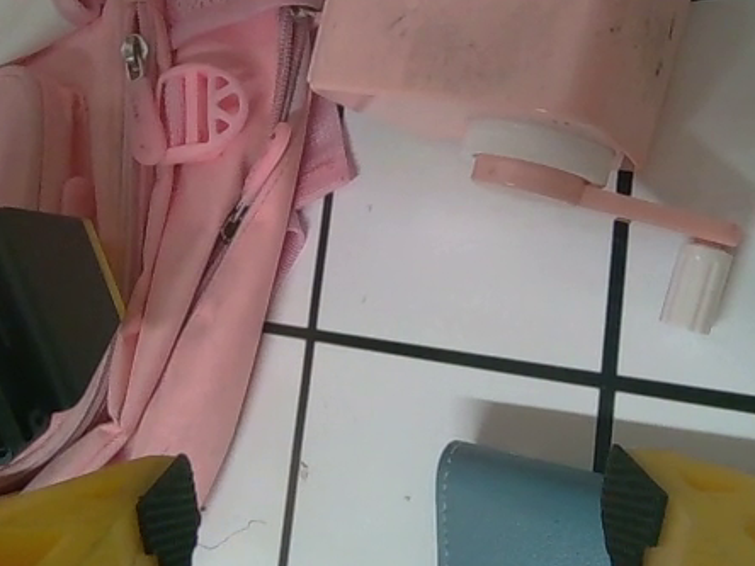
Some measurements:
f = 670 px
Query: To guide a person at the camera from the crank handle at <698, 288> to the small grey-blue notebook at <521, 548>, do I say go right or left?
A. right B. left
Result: B. left
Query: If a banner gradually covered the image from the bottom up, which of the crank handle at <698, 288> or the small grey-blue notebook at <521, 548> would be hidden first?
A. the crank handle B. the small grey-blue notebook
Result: B. the small grey-blue notebook
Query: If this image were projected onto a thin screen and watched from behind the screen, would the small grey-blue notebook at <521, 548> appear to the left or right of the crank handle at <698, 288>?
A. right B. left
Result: A. right
